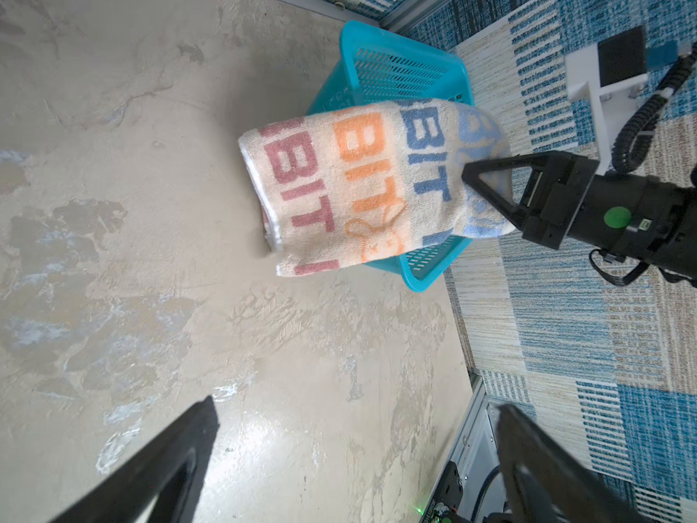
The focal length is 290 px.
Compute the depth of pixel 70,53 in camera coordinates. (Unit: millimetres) It's roughly 209 mm from the lens.
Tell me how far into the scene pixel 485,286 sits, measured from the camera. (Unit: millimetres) Around 608 mm.
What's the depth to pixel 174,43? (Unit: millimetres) About 260 mm.
